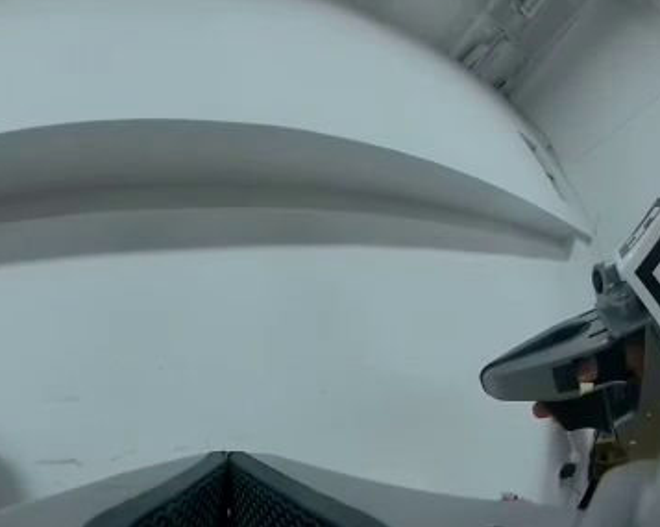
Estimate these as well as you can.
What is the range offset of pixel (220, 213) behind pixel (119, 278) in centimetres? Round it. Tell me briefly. 16 centimetres behind.
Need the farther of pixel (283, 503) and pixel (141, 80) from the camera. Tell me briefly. Pixel (141, 80), by depth.
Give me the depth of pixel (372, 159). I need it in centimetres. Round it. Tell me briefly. 67 centimetres from the camera.
